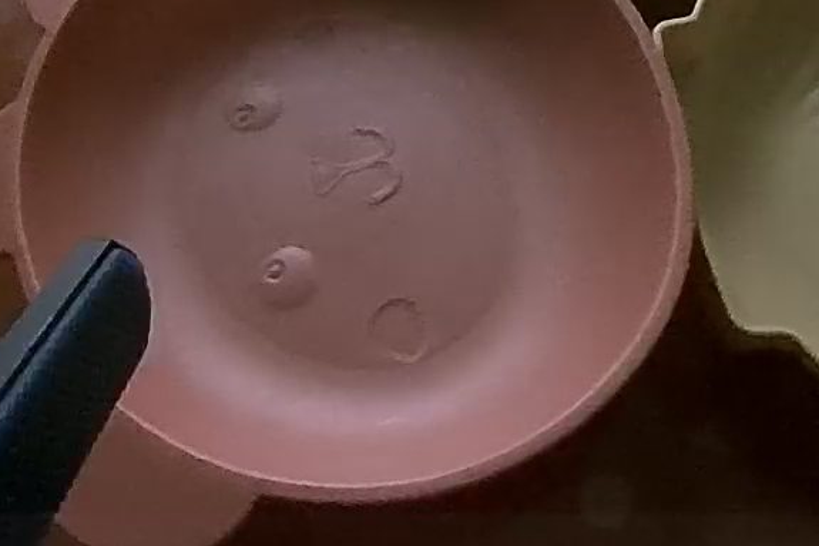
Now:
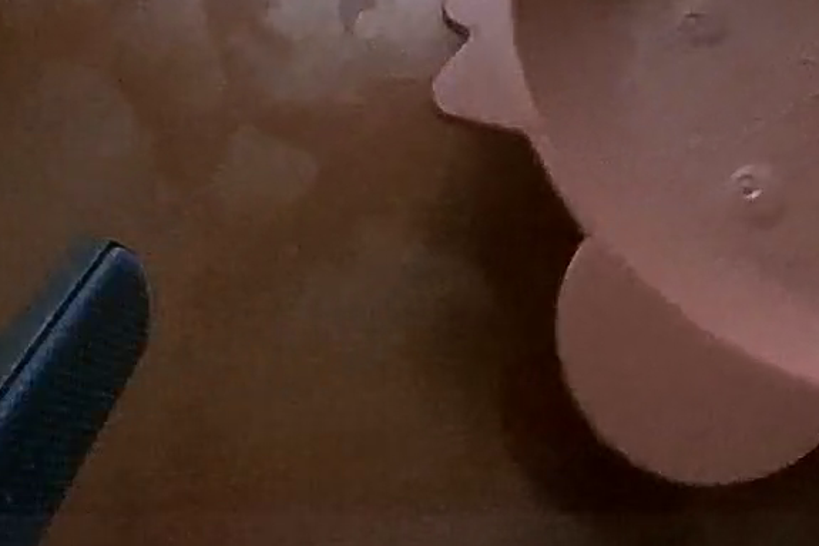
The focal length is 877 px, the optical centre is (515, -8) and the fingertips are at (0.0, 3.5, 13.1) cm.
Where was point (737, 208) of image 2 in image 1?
[265, 295]
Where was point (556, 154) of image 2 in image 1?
[37, 270]
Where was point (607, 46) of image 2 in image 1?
[157, 152]
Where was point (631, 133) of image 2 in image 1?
[170, 234]
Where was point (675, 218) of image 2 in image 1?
[198, 310]
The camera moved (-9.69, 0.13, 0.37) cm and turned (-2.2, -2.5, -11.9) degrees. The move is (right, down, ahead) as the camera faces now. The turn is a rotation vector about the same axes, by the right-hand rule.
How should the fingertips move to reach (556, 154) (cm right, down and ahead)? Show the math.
Same point in image 1: (37, 270)
Lens distortion: too large to triangulate
Estimated depth ≈ 14.3 cm
Right of the camera = (x - centre x) × depth / focal length = (556 - 515) × 14.3 / 877 = 0.7 cm
Down from the camera = (y - centre y) × depth / focal length = (154 - (-8)) × 14.3 / 877 = 2.6 cm
From the fingertips = (right, down, depth) - fingertips = (0.7, 2.6, 14.3) - (0.0, 3.5, 13.1) = (0.7, -0.9, 1.2) cm
Between the fingers? maybe
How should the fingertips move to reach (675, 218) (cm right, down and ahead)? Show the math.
Same point in image 1: (198, 310)
Lens distortion: too large to triangulate
Estimated depth ≈ 15.8 cm
Right of the camera ≈ 3.0 cm
Down from the camera ≈ 4.2 cm
From the fingertips = (right, down, depth) - fingertips = (3.0, 4.2, 15.8) - (0.0, 3.5, 13.1) = (3.0, 0.7, 2.7) cm
Between the fingers? no
